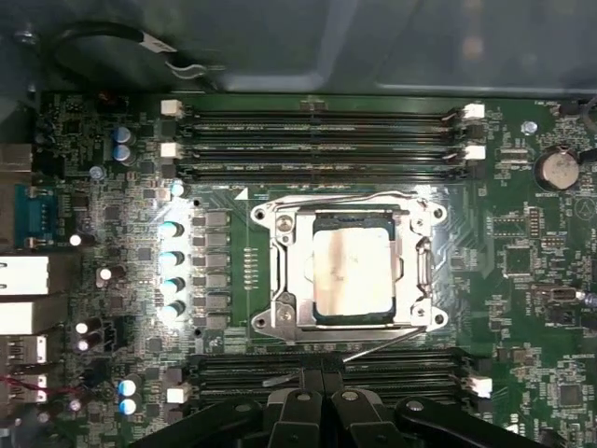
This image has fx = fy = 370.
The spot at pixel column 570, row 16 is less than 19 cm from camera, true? yes
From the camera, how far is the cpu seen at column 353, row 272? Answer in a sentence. In this image, the depth of the cpu seen at column 353, row 272 is roughly 18.7 cm.
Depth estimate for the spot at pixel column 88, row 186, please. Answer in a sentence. Relative to the camera, the spot at pixel column 88, row 186 sits at a depth of 18.8 cm.
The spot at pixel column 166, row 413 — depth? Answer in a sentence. Looking through the camera, the spot at pixel column 166, row 413 is about 17.7 cm away.
